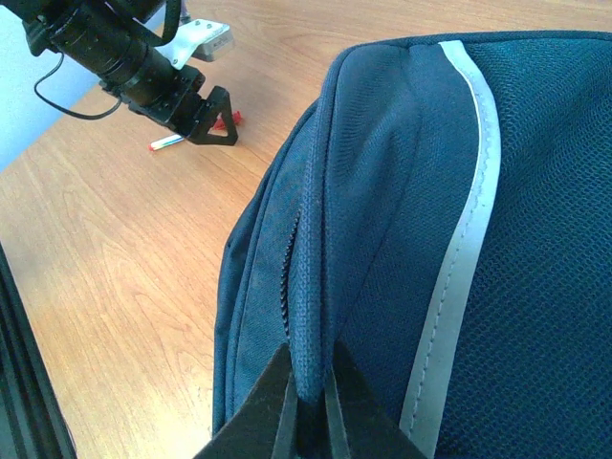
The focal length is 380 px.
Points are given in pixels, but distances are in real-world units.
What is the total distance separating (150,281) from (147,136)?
0.794 ft

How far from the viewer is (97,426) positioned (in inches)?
13.77

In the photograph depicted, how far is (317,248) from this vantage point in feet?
0.300

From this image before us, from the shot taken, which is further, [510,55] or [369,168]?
[510,55]

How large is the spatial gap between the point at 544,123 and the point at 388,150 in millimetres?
71

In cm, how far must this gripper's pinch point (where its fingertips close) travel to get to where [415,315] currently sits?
5.6

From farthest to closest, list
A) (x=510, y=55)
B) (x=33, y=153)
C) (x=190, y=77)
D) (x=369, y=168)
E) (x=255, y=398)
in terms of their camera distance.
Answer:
(x=33, y=153)
(x=190, y=77)
(x=510, y=55)
(x=369, y=168)
(x=255, y=398)

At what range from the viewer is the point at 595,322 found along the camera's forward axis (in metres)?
0.130

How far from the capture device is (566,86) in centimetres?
16.1

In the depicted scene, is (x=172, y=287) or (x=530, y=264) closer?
(x=530, y=264)

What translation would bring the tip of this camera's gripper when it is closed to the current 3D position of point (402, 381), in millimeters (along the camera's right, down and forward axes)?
(32, 18, 32)

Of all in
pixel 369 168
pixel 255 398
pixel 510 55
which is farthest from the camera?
pixel 510 55

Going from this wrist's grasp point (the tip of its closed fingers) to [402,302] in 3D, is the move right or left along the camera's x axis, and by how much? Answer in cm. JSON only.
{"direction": "right", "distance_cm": 3.4}

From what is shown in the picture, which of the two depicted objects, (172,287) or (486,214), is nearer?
(486,214)

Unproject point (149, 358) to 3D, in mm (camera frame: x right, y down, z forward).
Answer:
(-153, 126, 363)

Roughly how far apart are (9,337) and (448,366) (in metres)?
0.531

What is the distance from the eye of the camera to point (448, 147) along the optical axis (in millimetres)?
158

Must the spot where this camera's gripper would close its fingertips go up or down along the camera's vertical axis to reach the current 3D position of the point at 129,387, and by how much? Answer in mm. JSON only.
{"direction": "down", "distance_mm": 119}

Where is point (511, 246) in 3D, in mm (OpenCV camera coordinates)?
(78, 7, 143)

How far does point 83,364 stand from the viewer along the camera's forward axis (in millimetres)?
389

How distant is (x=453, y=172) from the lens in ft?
0.507

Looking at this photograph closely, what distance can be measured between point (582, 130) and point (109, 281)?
45.5 centimetres

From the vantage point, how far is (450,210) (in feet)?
0.490

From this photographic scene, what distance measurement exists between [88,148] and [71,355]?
0.335m

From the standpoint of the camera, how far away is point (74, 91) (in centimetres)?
69.2

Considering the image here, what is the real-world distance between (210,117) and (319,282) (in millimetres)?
350

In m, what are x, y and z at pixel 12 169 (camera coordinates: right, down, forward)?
(-0.512, -0.103, 0.646)
